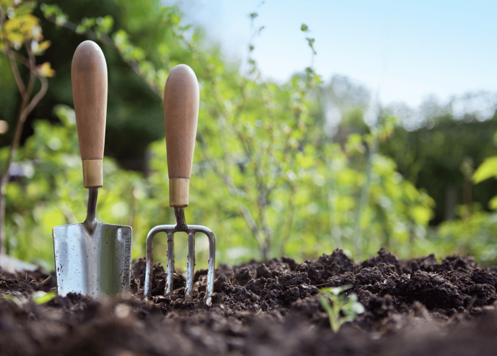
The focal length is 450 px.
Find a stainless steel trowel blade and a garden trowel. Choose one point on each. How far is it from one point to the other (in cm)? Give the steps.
Stainless steel trowel blade: pixel (93, 260), depth: about 47.6 cm
Garden trowel: pixel (91, 239), depth: about 48.2 cm
Offset in the image plane: about 2.1 cm
Depth offset = 48.2 - 47.6 = 0.6 cm
Total distance = sqrt(offset in the image plane^2 + depth offset^2) = sqrt(2.1^2 + 0.6^2) = 2.2 cm
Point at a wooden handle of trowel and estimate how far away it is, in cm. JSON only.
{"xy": [89, 109], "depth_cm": 46.0}
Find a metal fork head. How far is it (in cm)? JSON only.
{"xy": [190, 256], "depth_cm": 46.0}
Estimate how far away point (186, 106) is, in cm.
44.2
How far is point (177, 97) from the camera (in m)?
0.438
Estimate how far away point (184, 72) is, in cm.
44.3
